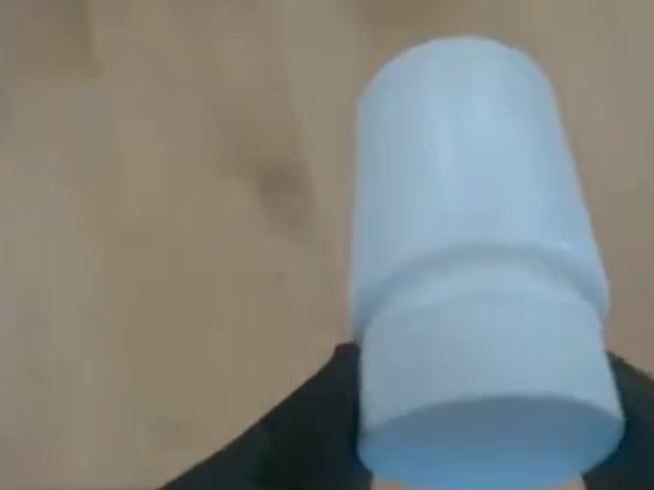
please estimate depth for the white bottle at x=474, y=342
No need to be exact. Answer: 7 cm
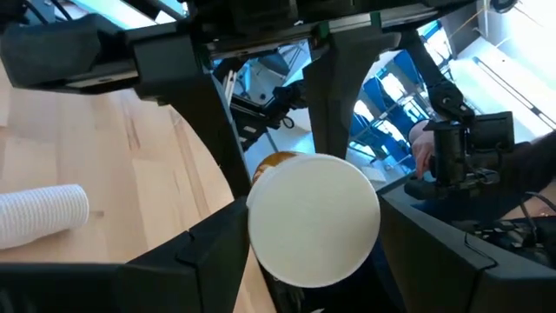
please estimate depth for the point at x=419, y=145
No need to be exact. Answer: 61 cm
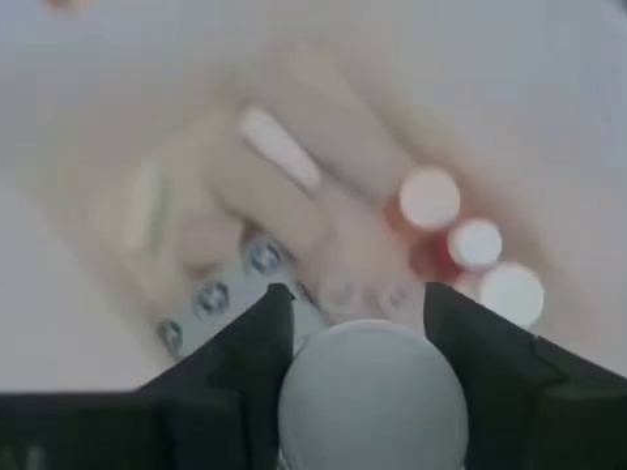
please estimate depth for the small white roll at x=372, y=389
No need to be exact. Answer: 8 cm
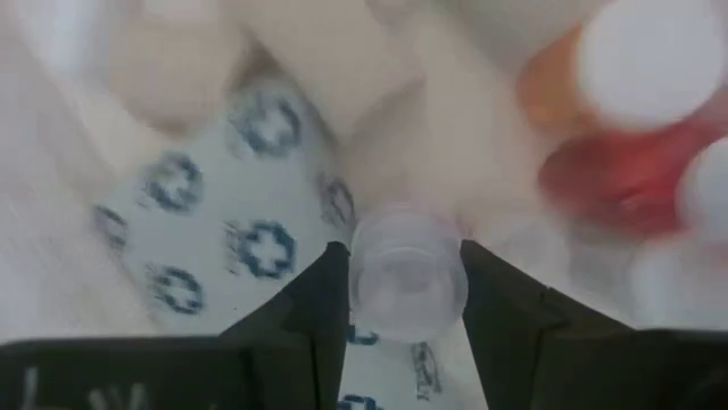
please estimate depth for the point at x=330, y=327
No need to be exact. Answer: 8 cm
